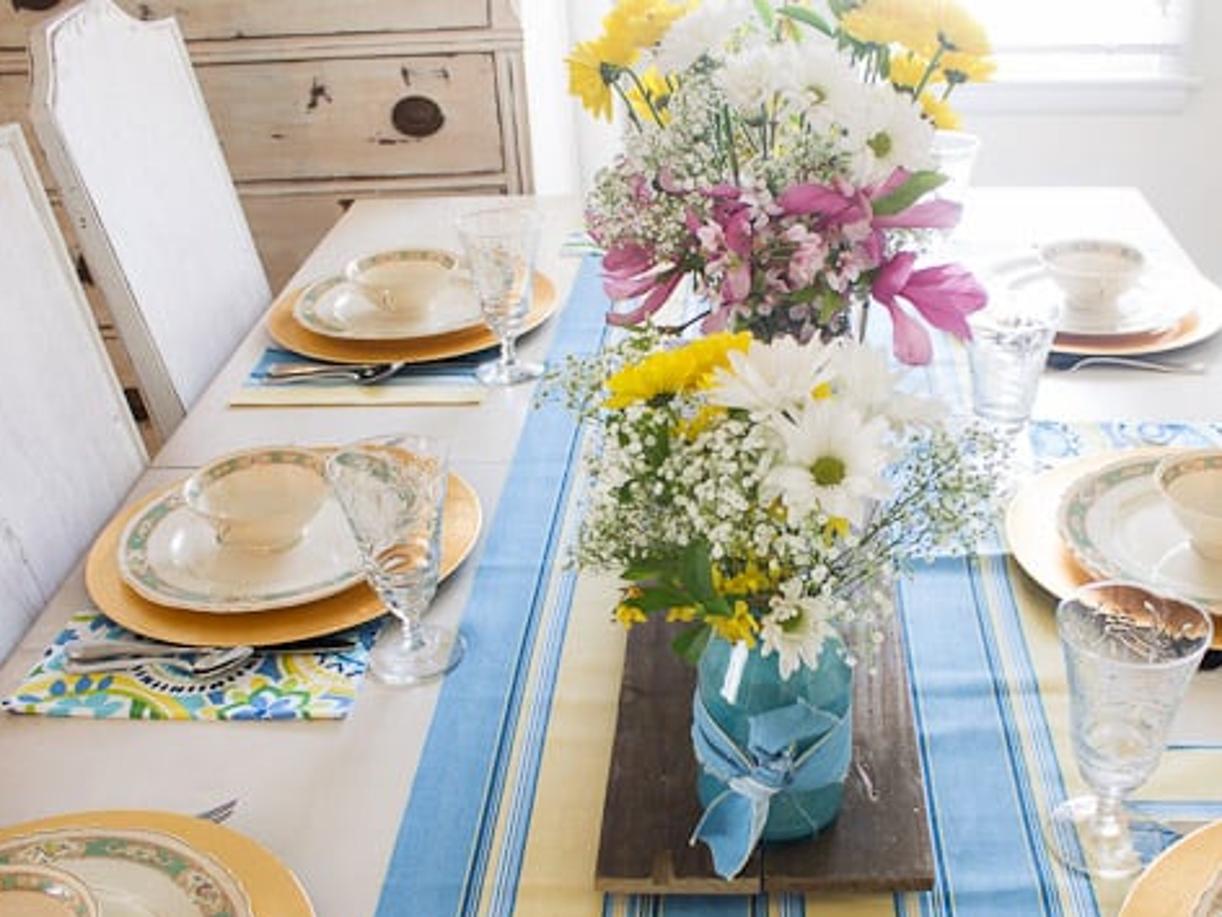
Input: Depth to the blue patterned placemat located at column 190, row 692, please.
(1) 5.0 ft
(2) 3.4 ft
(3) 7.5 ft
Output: (1) 5.0 ft
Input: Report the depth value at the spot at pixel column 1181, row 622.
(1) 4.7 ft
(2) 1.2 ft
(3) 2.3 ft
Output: (1) 4.7 ft
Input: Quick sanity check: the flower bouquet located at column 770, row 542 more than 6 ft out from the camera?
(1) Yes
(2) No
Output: (2) No
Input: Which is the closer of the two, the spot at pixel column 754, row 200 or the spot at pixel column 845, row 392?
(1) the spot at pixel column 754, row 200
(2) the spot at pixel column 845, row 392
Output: (2) the spot at pixel column 845, row 392
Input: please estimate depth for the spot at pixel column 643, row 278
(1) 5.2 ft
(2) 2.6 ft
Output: (1) 5.2 ft
